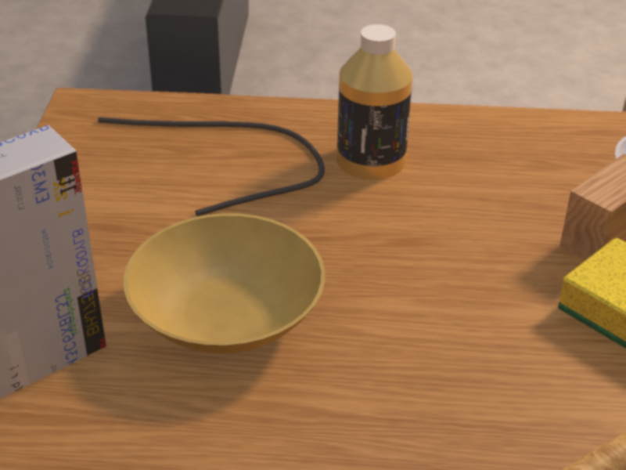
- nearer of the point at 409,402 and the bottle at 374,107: The point at 409,402.
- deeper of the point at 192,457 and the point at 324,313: The point at 324,313.
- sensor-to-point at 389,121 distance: 93 cm.
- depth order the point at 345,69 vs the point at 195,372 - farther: The point at 345,69.
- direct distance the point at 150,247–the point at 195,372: 11 cm.
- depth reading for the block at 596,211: 85 cm.
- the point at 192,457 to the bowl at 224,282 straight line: 18 cm.
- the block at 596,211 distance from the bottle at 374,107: 21 cm.
